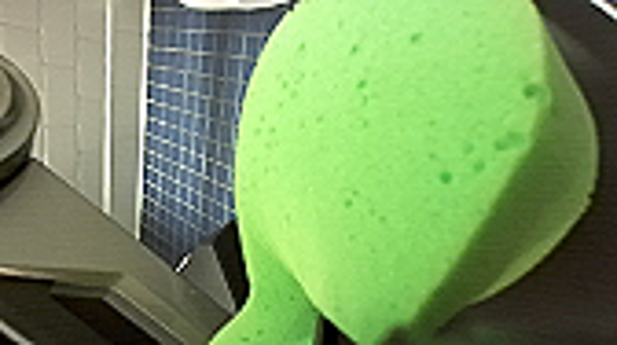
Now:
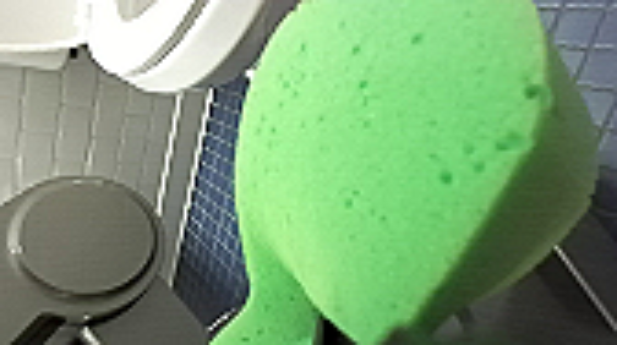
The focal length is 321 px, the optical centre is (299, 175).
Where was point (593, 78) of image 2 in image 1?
out of view
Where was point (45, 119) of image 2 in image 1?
out of view
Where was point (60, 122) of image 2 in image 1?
out of view
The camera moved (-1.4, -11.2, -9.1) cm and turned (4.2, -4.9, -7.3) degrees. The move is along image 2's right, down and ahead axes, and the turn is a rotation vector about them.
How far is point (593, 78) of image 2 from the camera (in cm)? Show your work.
In image 1: out of view, so can't triangulate
Depth by eye: about 43.1 cm
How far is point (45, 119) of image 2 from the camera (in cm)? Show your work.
In image 1: out of view, so can't triangulate
Depth by eye: about 84.2 cm
